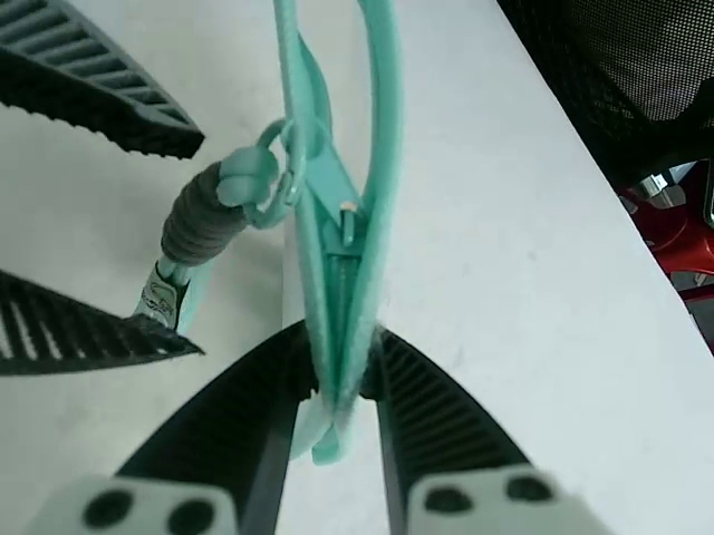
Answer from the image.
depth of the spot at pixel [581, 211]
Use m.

about 0.422 m

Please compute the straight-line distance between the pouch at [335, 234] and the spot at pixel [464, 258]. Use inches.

about 9.9 in

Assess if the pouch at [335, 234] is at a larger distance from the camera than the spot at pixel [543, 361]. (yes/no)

no

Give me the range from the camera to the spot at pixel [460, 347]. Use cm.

about 35.1 cm

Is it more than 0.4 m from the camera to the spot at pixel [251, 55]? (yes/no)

no

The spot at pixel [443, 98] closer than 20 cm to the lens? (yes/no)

no

